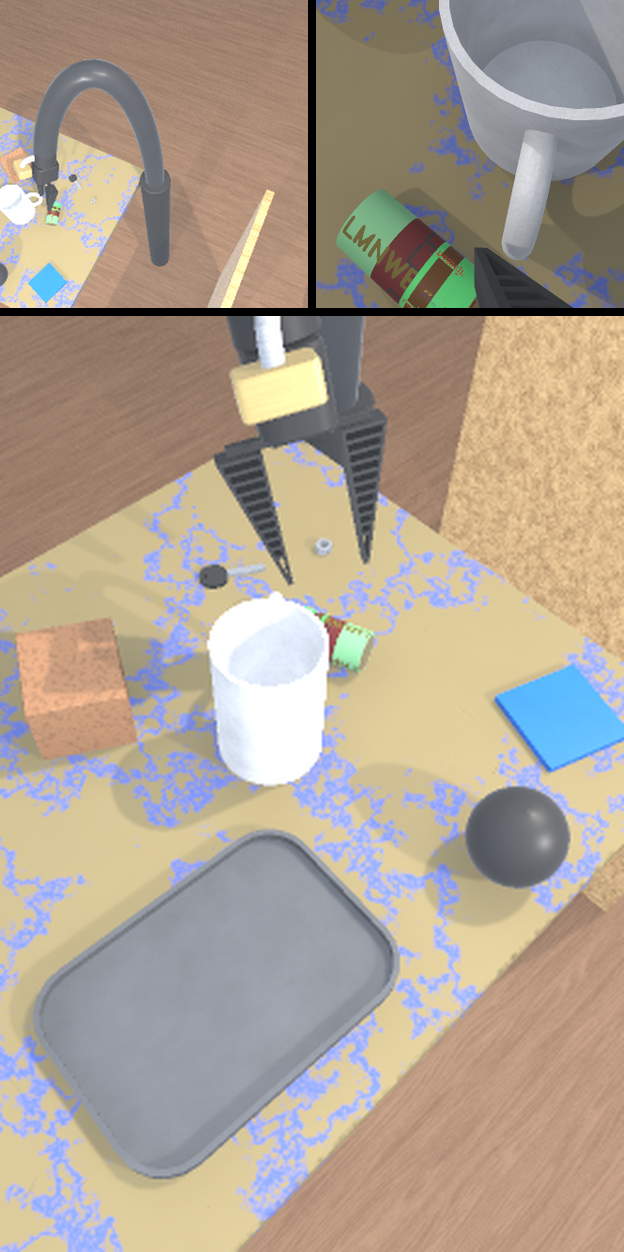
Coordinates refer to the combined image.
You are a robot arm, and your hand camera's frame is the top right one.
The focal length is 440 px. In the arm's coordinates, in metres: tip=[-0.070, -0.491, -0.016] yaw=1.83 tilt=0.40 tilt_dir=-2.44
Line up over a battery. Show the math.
Battery: pixel (408, 259)
Going straight down, the gripper lands at: (420, 260)
Offset right in the picture ~ -0.005 m
Offset up in the picture ~ 0.001 m
Picture right, in the arm's axes = (cos(yaw), sin(yaw)) = (cos(1.83), sin(1.83)) = (-0.256, 0.967)
Picture up, in the arm's axes = (-sin(yaw), cos(yaw)) = (-0.967, -0.256)
Move = offset right * picture right + offset up * picture up = -0.005 * (-0.256, 0.967) + 0.001 * (-0.967, -0.256) = (0.000, -0.005) m
Target = tip + move = (-0.070, -0.491) + (0.000, -0.005) = (-0.070, -0.496) m
Length of the move = sqrt(0.000**2 + (-0.005)**2) = 0.005 m
Lined up already (within 0.02 m)? 0.005 < 0.02, so yes
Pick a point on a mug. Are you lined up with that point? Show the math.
Mug: pixel (572, 29)
Going straight down, the gripper lands at: (420, 260)
Offset right in the picture ~ 0.073 m
Offset up in the picture ~ 0.105 m
Picture right, in the arm's axes = (cos(yaw), sin(yaw)) = (cos(1.83), sin(1.83)) = (-0.256, 0.967)
Picture up, in the arm's axes = (-sin(yaw), cos(yaw)) = (-0.967, -0.256)
Move = offset right * picture right + offset up * picture up = 0.073 * (-0.256, 0.967) + 0.105 * (-0.967, -0.256) = (-0.120, 0.044) m
Target = tip + move = (-0.070, -0.491) + (-0.120, 0.044) = (-0.190, -0.447) m
Length of the move = sqrt((-0.120)**2 + 0.044**2) = 0.128 m
Lined up (within 0.02 m)? 0.128 >= 0.02, so no
